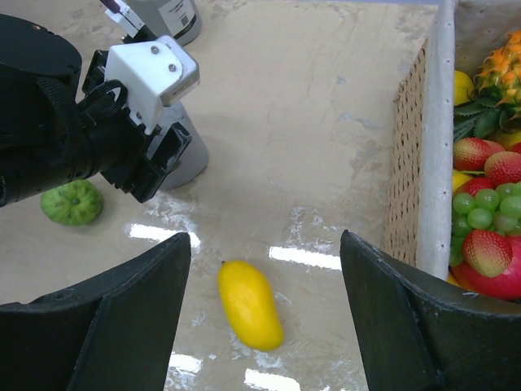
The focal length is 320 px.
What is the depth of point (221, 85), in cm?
55.6
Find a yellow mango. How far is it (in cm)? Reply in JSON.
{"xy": [245, 288], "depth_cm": 39.0}
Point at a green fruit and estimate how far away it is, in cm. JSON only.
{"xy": [73, 204], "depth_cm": 44.8}
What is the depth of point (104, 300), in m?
0.073
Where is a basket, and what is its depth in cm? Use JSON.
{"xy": [469, 28], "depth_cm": 36.9}
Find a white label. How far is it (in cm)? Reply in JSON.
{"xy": [177, 12], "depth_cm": 52.9}
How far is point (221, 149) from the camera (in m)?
0.516
